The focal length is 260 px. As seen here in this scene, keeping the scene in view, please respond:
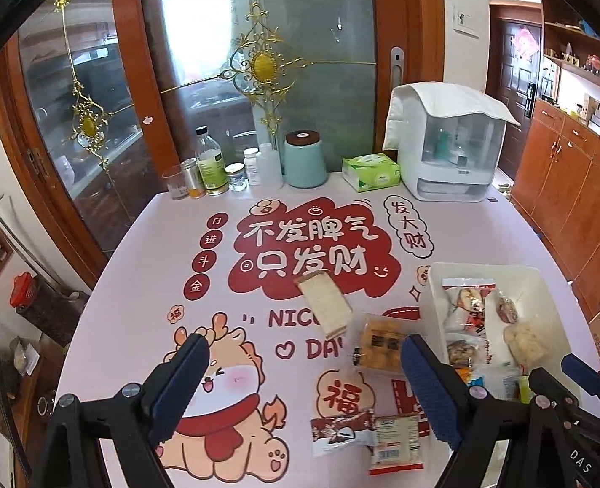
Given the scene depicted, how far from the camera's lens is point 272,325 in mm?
374

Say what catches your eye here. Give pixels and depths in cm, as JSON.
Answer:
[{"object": "flat wafer", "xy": [323, 303], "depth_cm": 38.2}]

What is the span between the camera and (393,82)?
54.5cm

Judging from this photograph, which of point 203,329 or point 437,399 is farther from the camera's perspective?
point 203,329

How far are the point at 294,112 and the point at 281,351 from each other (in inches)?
22.67

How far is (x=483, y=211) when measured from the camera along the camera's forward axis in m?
0.542

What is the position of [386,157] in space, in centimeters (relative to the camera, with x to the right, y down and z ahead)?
(21.6, -22.1, 60.7)

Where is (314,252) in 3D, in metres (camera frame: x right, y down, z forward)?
(0.026, 0.015, 0.481)

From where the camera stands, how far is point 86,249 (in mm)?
926

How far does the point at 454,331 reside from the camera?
0.306 m

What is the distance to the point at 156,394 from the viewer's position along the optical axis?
0.063m

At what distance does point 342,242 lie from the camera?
49.4cm

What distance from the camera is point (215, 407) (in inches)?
11.11

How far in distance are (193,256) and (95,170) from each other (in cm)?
122.1

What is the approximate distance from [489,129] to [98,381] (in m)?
0.940

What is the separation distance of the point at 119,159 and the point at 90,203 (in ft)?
0.991

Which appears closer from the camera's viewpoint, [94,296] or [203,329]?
[203,329]
